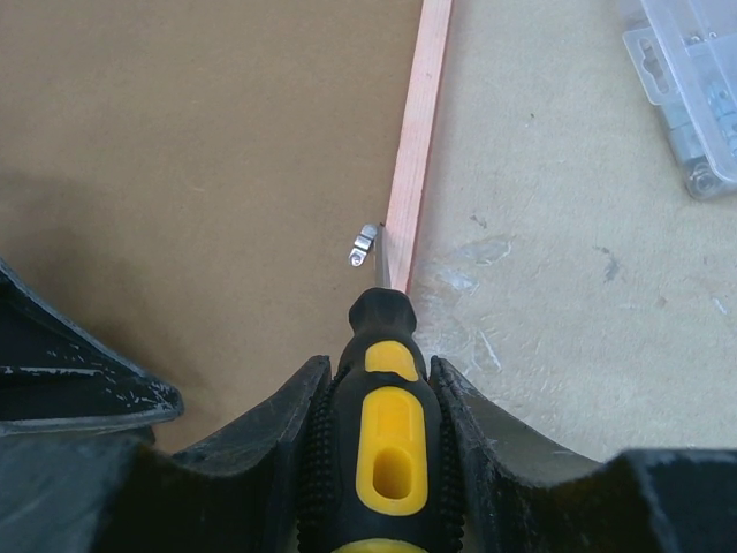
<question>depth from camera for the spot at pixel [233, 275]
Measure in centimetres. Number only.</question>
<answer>26.2</answer>
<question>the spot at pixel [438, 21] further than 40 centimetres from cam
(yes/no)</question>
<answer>No.</answer>
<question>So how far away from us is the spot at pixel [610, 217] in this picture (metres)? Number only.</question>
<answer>0.253</answer>
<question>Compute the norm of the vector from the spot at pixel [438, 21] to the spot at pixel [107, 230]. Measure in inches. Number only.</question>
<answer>8.4</answer>
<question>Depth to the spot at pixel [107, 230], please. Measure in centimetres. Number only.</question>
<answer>27.9</answer>
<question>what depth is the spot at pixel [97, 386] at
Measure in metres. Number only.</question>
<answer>0.202</answer>
